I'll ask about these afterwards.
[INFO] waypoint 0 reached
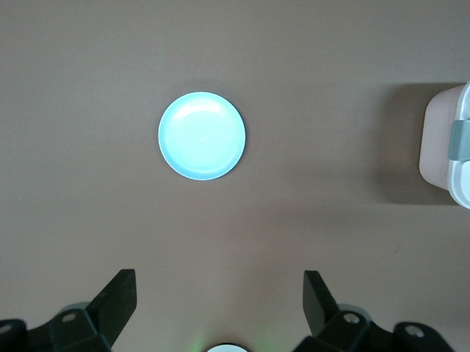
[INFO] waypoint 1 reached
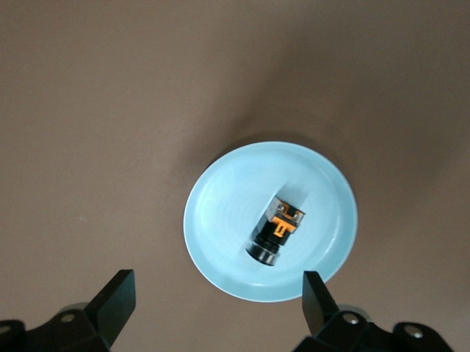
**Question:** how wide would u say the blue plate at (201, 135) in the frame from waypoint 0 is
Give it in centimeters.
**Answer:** 18.6

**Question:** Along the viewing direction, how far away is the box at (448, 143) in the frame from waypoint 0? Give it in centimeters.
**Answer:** 49.0

